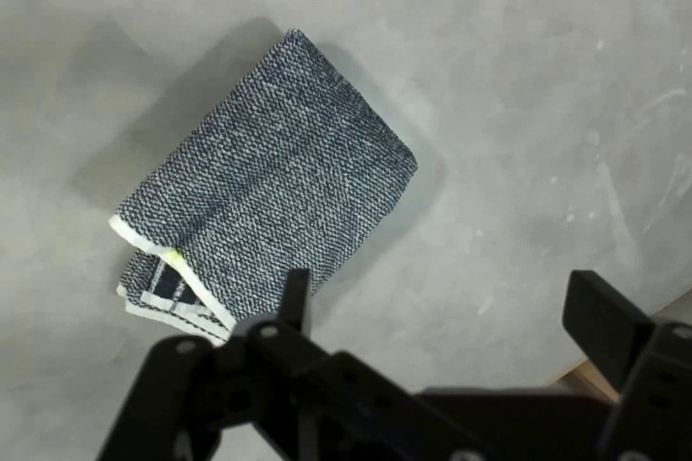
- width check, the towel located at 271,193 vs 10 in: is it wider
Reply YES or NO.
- NO
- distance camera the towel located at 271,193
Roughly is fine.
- 32 cm
